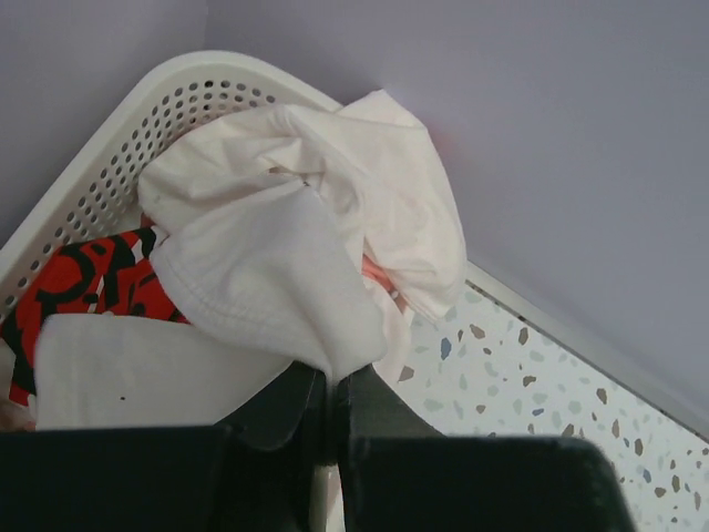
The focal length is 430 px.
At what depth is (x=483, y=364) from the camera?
44.1 cm

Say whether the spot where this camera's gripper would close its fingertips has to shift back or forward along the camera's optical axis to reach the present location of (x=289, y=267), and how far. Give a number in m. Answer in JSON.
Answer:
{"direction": "back", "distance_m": 0.025}

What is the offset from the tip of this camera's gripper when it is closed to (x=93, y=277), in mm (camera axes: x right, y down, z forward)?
(-155, -20, 112)

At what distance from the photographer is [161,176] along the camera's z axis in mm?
307

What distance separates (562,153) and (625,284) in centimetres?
17.1

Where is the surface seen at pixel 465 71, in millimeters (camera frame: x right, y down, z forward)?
(69, -131, 284)

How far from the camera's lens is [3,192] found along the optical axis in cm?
24.5

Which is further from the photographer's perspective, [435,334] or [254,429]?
[435,334]

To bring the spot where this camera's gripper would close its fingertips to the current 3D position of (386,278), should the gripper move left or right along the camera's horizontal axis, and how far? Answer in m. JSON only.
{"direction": "right", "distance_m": 0.026}

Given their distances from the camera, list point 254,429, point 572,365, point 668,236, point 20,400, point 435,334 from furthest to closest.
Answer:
point 572,365, point 435,334, point 668,236, point 20,400, point 254,429

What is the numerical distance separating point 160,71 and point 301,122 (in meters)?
0.098

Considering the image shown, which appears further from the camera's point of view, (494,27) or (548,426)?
(548,426)

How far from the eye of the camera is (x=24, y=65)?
210 millimetres

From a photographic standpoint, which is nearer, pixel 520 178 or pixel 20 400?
pixel 20 400

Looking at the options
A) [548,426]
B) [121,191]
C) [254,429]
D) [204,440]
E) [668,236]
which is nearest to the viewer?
[204,440]

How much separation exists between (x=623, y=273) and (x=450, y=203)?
0.189 meters

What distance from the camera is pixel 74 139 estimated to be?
274 mm

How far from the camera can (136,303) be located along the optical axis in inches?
10.00

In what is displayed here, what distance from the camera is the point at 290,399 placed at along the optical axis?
87mm

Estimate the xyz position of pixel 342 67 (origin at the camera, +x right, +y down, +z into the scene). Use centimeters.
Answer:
(-1.4, -15.4, 32.7)

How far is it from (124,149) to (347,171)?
0.150 metres

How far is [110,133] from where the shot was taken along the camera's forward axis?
0.863 ft

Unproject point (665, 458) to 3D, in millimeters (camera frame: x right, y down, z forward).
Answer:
(365, 227, 513)

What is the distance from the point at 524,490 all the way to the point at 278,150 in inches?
11.85

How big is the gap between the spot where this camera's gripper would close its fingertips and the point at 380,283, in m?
0.168

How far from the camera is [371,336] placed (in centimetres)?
11.6

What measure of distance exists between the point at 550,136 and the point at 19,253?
0.336 meters
